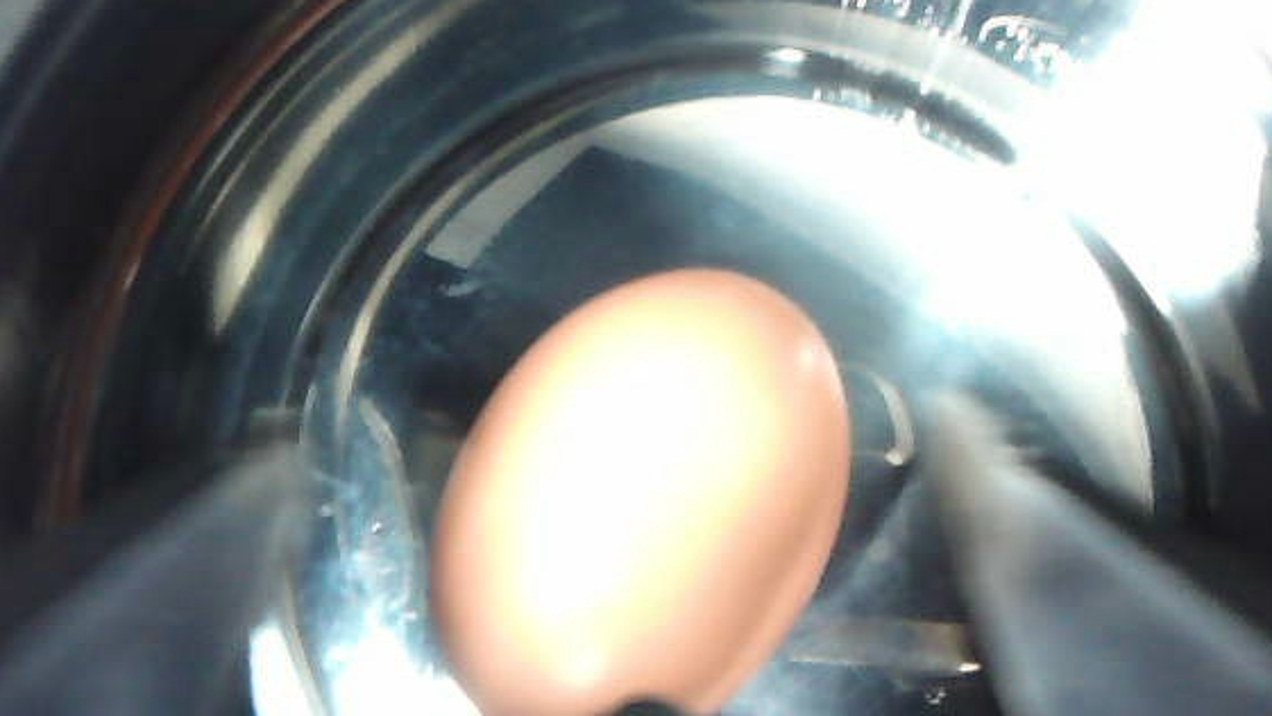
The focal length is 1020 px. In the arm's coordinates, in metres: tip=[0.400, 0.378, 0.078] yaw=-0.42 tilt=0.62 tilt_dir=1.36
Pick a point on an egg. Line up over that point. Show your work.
Egg: pixel (647, 504)
Going straight down, the gripper lands at: (629, 438)
Offset right in the image ≈ 0.006 m
Offset up in the image ≈ -0.007 m
Image right, in the arm's axes = (cos(yaw), sin(yaw)) = (cos(-0.42), sin(-0.42)) = (0.913, -0.408)
Image up, in the arm's axes = (-sin(yaw), cos(yaw)) = (0.408, 0.913)
Move = offset right × image right + offset up × image up = 0.006 × (0.913, -0.408) + (-0.007) × (0.408, 0.913) = (0.003, -0.009) m
Goal = tip + move = (0.400, 0.378) + (0.003, -0.009) = (0.403, 0.369) m
Distance to move = √(0.003² + (-0.009)²) = 0.009 m
Lined up already (within 0.02 m)? 0.009 < 0.02, so yes
